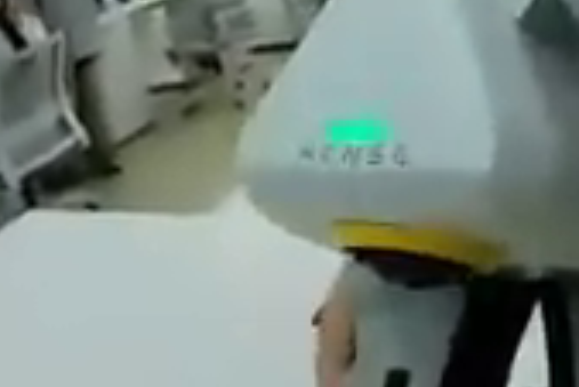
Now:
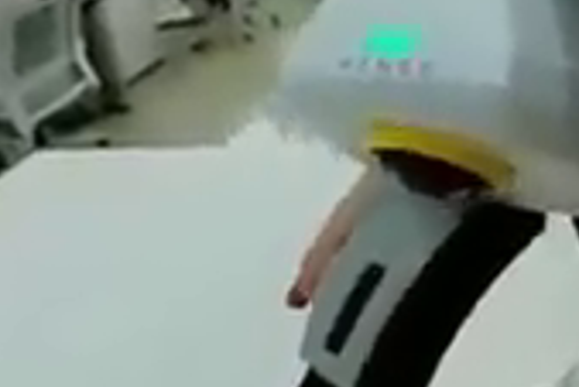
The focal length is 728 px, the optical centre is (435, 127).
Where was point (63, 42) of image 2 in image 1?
[49, 95]
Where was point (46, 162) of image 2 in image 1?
[38, 222]
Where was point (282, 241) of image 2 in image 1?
[279, 309]
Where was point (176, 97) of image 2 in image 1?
[166, 161]
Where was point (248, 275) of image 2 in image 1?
[245, 342]
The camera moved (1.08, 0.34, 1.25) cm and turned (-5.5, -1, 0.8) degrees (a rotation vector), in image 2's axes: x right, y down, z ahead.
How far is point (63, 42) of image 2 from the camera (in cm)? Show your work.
In image 1: (49, 95)
Lens distortion: too large to triangulate
Depth ≈ 282.9 cm
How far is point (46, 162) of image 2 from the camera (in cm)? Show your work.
In image 1: (38, 222)
Lens distortion: too large to triangulate
Depth ≈ 107.2 cm
